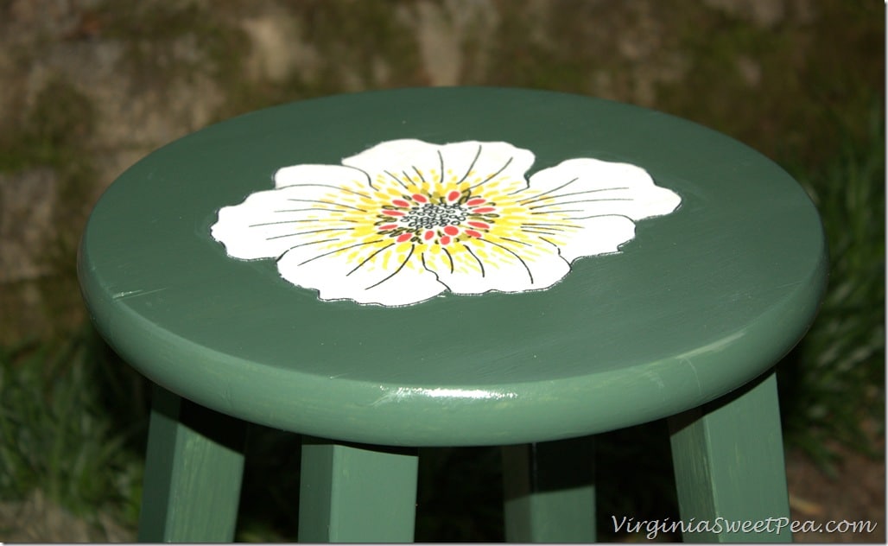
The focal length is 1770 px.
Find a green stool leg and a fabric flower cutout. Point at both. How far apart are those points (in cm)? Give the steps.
Green stool leg: at (549, 492), depth ≈ 86.7 cm
Fabric flower cutout: at (439, 221), depth ≈ 71.0 cm
Offset across the image ≈ 13.9 cm
Depth offset = 86.7 - 71.0 = 15.7 cm
Straight-line distance = √(offset across the image² + depth offset²) = √(13.9² + 15.7²) = 21.0 cm
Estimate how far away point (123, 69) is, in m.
1.093
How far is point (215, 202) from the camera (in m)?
0.726
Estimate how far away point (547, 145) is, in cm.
77.6
